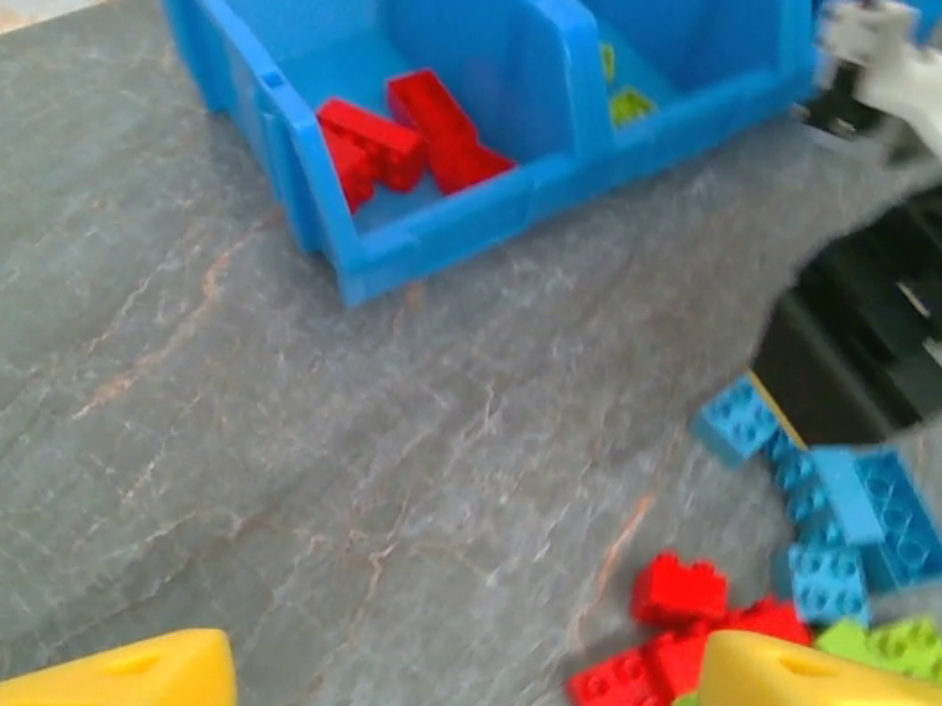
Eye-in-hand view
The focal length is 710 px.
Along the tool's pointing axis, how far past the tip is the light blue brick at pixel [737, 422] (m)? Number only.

0.238

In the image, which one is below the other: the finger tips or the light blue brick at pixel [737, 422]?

the finger tips

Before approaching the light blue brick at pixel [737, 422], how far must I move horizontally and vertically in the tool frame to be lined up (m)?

right 0.133, down 0.087

